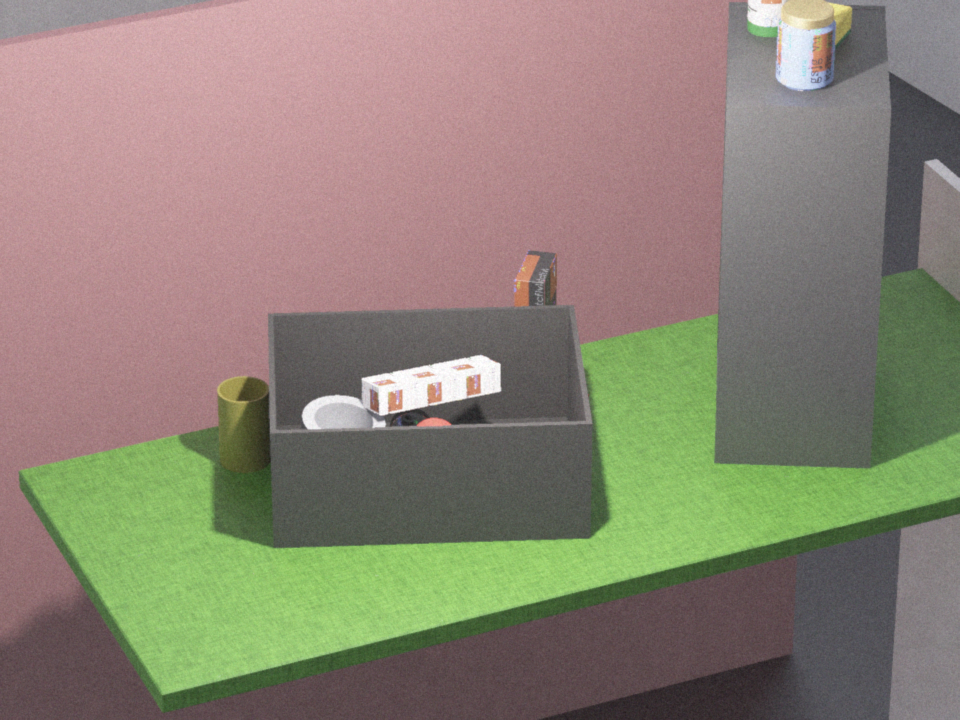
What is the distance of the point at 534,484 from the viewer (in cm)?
491.8

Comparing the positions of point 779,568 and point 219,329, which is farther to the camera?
point 779,568

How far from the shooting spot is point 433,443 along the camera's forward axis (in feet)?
16.008

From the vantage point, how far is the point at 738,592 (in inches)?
244.20

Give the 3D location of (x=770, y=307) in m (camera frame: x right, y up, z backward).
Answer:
(0.370, 0.067, -4.995)

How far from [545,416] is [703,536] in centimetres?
34.6

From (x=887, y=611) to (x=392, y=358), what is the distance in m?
1.540

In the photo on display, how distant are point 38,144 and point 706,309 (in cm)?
113.6

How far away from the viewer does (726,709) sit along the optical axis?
20.270 ft

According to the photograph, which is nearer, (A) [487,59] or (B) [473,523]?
(B) [473,523]

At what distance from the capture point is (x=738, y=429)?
5090 millimetres

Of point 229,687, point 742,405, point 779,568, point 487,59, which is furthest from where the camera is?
point 779,568

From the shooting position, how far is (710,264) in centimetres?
587.1

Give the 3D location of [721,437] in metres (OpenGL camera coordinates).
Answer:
(0.314, -0.101, -5.098)

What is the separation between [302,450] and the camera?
4874mm

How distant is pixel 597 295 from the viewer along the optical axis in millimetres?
5812

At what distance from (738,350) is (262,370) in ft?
2.883

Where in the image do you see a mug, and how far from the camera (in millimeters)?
(244,424), 5062 millimeters
